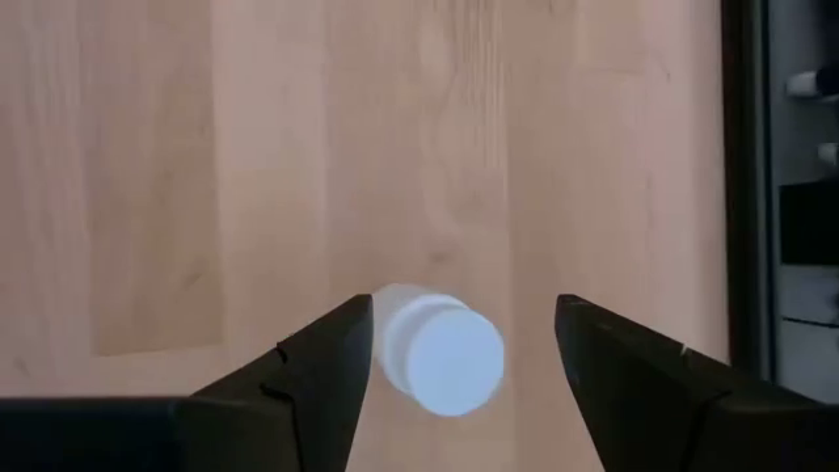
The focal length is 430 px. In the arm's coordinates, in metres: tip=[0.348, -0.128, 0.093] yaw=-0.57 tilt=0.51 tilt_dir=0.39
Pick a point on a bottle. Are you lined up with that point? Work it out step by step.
Bottle: at (438, 346)
Spot straight below the gripper: (419, 298)
Offset right in the image ≈ 0.003 m
Offset up in the image ≈ -0.014 m
Image right, in the arm's axes = (cos(yaw), sin(yaw)) = (cos(-0.57), sin(-0.57)) = (0.842, -0.540)
Image up, in the arm's axes = (-sin(yaw), cos(yaw)) = (0.540, 0.842)
Move = offset right × image right + offset up × image up = 0.003 × (0.842, -0.540) + (-0.014) × (0.540, 0.842) = (-0.005, -0.013) m
New position = tip + move = (0.348, -0.128) + (-0.005, -0.013) = (0.343, -0.141) m
Distance to move = √((-0.005)² + (-0.013)²) = 0.014 m
Lined up (within 0.02 m)? 0.014 < 0.02, so yes
